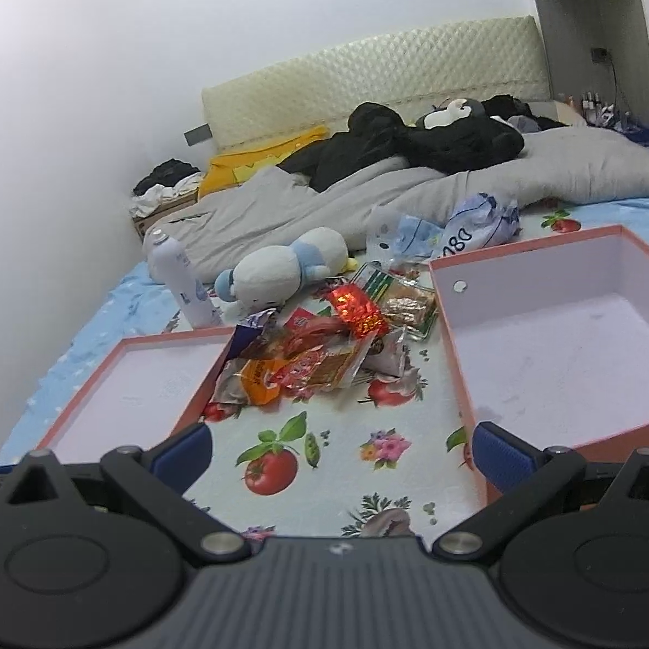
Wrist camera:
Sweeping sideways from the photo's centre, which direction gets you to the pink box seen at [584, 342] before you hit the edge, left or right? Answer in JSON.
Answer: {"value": "right"}
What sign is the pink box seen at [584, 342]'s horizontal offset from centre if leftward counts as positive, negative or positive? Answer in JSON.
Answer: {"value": "negative"}
